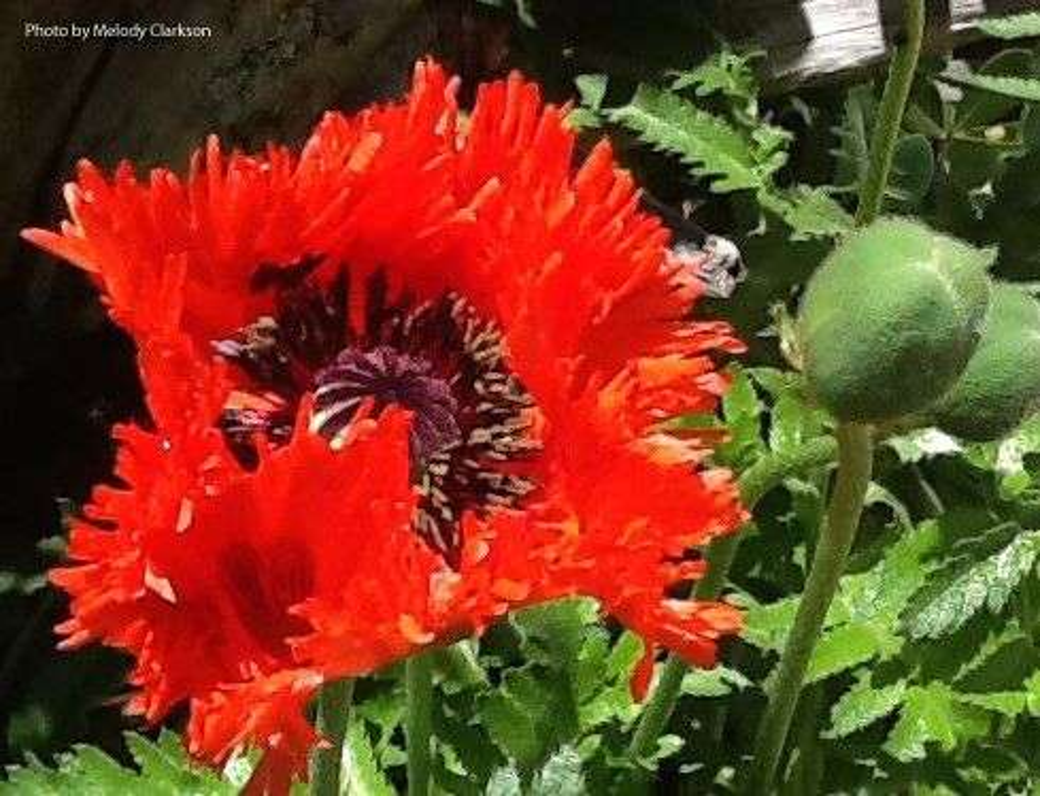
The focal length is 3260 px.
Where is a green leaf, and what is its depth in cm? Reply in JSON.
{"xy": [698, 139], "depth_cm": 77.5}
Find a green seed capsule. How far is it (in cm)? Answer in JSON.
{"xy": [892, 320], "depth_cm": 51.0}
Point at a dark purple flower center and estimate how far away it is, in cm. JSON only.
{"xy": [381, 377], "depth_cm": 54.0}
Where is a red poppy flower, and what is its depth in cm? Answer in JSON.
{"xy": [390, 407], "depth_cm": 48.6}
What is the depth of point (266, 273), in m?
0.538
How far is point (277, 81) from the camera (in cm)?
81.9
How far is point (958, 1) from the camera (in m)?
0.926
